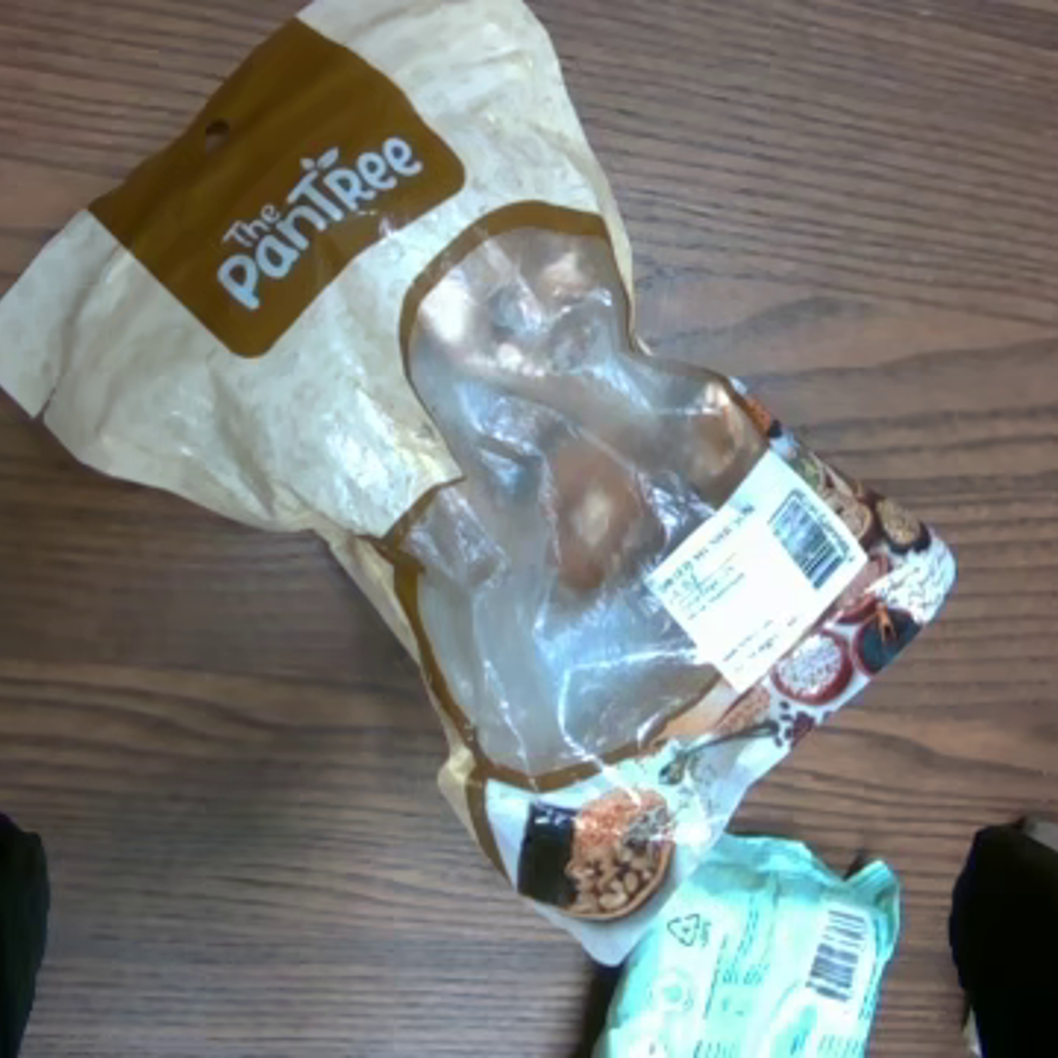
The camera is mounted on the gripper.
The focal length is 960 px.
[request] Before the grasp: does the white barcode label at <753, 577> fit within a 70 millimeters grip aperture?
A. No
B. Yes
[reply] B
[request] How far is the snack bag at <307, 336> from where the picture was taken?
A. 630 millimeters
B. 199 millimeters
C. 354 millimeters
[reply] B
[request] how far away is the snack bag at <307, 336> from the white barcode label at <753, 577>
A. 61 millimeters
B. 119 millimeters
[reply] B
